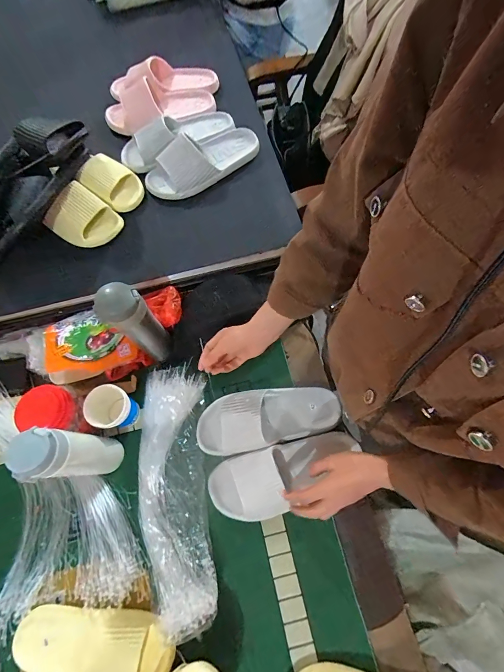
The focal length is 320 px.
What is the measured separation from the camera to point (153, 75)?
2.499 ft

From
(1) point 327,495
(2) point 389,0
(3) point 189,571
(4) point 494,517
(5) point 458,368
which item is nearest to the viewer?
(5) point 458,368

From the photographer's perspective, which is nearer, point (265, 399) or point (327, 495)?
point (327, 495)

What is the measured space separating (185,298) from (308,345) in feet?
0.91

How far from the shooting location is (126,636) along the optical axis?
0.49 m

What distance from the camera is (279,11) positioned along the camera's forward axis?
1201 millimetres

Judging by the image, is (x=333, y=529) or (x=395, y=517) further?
(x=395, y=517)

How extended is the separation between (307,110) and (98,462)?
118.9 cm

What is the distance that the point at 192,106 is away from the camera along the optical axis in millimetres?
795

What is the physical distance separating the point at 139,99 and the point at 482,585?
124.3 cm

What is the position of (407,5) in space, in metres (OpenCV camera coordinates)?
(0.344, -0.730, 0.723)

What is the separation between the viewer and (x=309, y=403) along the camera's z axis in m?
0.62

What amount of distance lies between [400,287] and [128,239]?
58.1 cm

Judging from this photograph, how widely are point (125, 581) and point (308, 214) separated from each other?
640mm

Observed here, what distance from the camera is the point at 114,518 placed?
56.7 centimetres

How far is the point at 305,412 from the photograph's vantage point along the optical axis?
24.39 inches

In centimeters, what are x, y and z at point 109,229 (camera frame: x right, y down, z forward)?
(-29.4, -21.8, 66.0)

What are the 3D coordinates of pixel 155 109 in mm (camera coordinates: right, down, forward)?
(-237, -557, 796)

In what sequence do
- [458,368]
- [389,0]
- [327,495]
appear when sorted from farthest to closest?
[389,0], [327,495], [458,368]

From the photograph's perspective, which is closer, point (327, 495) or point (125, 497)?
point (327, 495)

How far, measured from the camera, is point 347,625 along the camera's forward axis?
50.3cm

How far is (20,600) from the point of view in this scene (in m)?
0.53

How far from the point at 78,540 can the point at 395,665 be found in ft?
1.81
